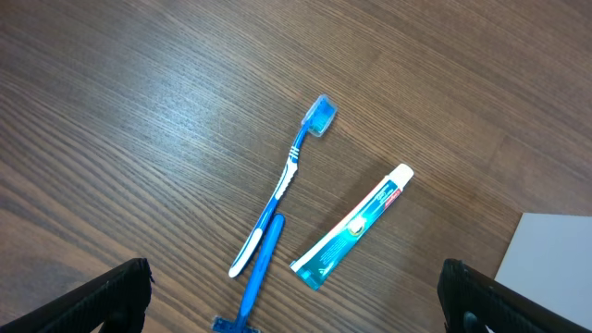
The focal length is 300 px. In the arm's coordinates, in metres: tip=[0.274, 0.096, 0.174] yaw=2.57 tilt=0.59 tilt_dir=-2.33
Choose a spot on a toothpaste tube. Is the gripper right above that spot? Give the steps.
Toothpaste tube: at (313, 267)
Spot straight below the gripper: (270, 229)
Gap right in the image: about 0.039 m
Gap up in the image: about -0.036 m
Image right, in the arm's axes = (cos(yaw), sin(yaw)) = (cos(2.57), sin(2.57)) = (-0.841, 0.541)
Image up, in the arm's axes = (-sin(yaw), cos(yaw)) = (-0.541, -0.841)
Move = gap right * image right + gap up * image up = 0.039 * (-0.841, 0.541) + (-0.036) * (-0.541, -0.841) = (-0.013, 0.051) m
Target = tip + move = (0.274, 0.096) + (-0.013, 0.051) = (0.261, 0.147) m
Length of the move = sqrt((-0.013)^2 + 0.051^2) = 0.053 m
Lined up (within 0.02 m)? 0.053 >= 0.02, so no
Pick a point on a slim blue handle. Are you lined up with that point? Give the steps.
Slim blue handle: at (264, 258)
Spot straight below the gripper: (270, 229)
Gap right in the image: about -0.006 m
Gap up in the image: about -0.025 m
Image right, in the arm's axes = (cos(yaw), sin(yaw)) = (cos(2.57), sin(2.57)) = (-0.841, 0.541)
Image up, in the arm's axes = (-sin(yaw), cos(yaw)) = (-0.541, -0.841)
Move = gap right * image right + gap up * image up = -0.006 * (-0.841, 0.541) + (-0.025) * (-0.541, -0.841) = (0.019, 0.018) m
Target = tip + move = (0.274, 0.096) + (0.019, 0.018) = (0.293, 0.114) m
Length of the move = sqrt(0.019^2 + 0.018^2) = 0.026 m
Lined up (within 0.02 m)? 0.026 >= 0.02, so no
